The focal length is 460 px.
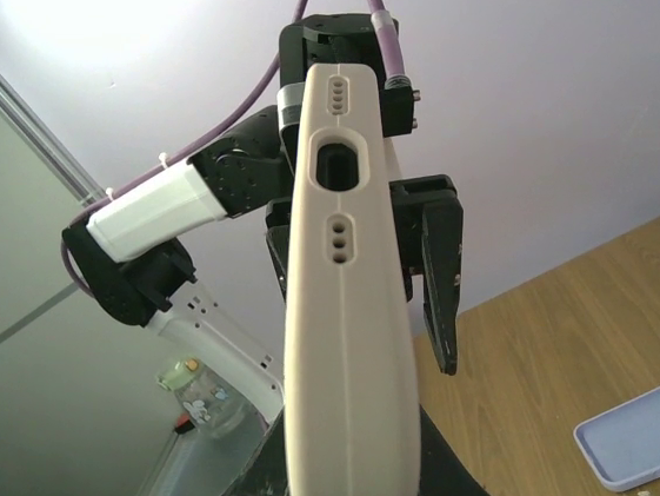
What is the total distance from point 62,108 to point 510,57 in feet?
2.281

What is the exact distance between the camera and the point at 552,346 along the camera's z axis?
577 mm

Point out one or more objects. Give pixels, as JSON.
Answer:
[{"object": "case", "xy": [350, 323]}]

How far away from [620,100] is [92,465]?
1.304 metres

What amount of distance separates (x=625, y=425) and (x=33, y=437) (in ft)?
3.931

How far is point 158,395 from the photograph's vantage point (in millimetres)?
998

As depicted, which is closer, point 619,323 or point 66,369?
point 619,323

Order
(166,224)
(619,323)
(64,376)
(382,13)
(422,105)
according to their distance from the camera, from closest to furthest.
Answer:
(382,13)
(166,224)
(619,323)
(422,105)
(64,376)

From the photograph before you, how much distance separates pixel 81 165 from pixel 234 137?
0.582 m

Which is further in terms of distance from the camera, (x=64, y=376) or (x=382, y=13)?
(x=64, y=376)

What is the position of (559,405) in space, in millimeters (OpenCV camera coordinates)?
(257, 177, 501)

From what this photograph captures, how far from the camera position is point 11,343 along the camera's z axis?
98.0 cm

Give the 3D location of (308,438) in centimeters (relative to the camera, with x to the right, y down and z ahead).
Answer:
(-0.2, 2.0, 4.8)

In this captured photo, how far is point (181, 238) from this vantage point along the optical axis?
32.08 inches

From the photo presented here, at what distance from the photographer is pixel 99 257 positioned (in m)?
0.449

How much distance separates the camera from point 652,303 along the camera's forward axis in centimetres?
53.5

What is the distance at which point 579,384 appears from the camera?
0.506m

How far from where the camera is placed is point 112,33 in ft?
2.272
